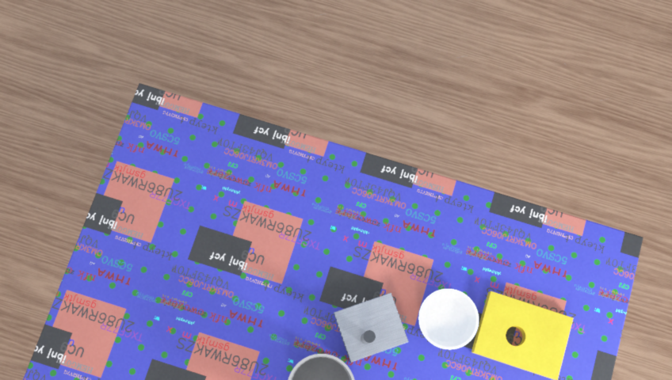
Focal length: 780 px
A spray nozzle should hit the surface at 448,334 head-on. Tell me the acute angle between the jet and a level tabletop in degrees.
about 90°

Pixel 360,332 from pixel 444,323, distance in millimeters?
about 112 mm

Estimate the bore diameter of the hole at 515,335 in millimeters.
about 26 mm

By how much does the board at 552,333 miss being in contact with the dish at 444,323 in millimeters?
about 6 mm

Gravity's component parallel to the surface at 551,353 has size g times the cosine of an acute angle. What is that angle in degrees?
about 90°

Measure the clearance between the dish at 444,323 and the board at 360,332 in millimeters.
about 20 mm

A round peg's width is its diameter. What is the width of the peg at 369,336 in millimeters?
about 15 mm

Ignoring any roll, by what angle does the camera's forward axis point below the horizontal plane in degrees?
about 77°

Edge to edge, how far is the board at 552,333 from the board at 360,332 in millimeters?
about 84 mm

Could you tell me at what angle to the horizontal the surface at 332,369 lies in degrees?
about 0°

